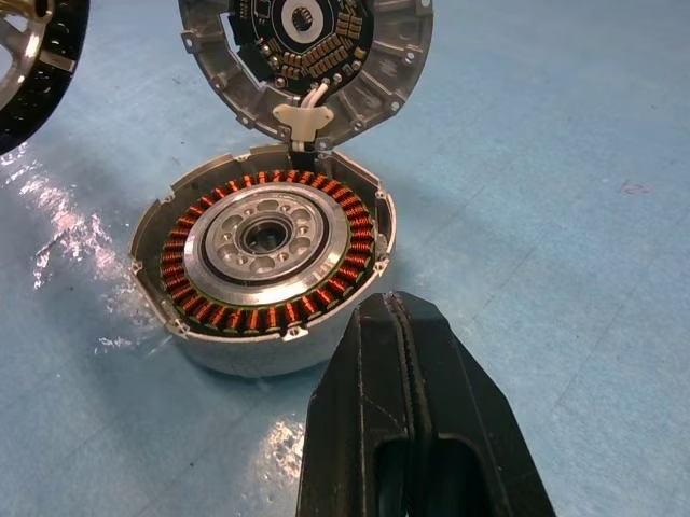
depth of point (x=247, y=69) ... 171 mm.
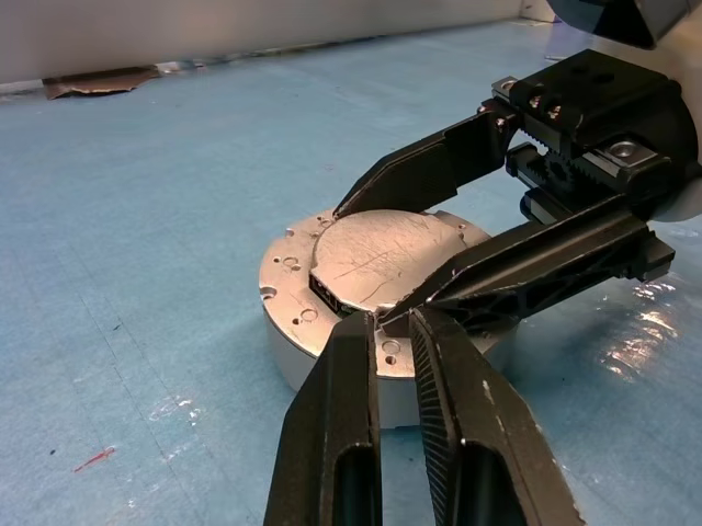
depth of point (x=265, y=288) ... 147 mm.
